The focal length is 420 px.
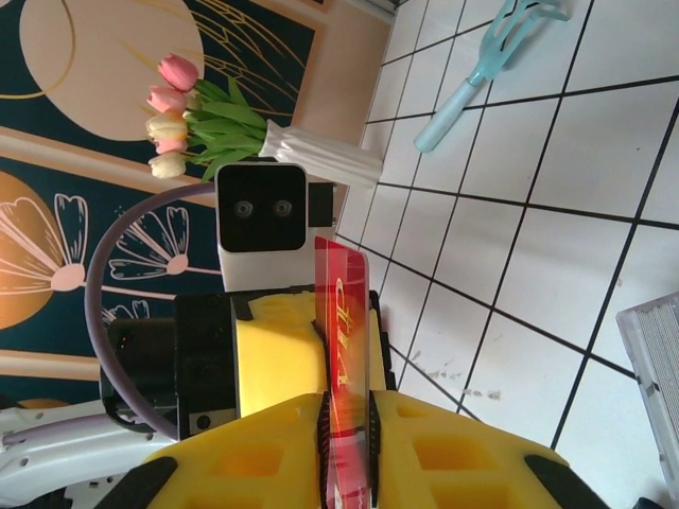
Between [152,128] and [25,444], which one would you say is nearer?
[25,444]

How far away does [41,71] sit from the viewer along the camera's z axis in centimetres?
61.3

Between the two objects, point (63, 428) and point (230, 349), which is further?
point (63, 428)

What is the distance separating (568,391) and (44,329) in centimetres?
74.6

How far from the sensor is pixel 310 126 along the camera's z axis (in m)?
0.771

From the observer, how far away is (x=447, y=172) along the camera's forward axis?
49.6 cm

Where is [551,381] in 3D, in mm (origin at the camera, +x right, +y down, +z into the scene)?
(166, 96, 325)

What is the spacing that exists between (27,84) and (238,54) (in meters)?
0.316

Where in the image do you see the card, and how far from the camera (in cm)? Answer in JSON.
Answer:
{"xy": [346, 318], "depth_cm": 8.9}

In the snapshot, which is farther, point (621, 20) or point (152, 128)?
point (152, 128)

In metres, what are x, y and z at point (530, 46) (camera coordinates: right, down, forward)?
(0.190, -0.211, 0.411)

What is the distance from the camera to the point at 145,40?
2.148ft

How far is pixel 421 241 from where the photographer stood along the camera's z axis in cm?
51.6

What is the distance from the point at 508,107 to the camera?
0.424 m

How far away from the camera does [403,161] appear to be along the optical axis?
0.593m

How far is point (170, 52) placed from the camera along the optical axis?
0.670m

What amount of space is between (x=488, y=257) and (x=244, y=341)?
12.97 inches

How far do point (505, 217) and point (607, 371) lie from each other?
0.540ft
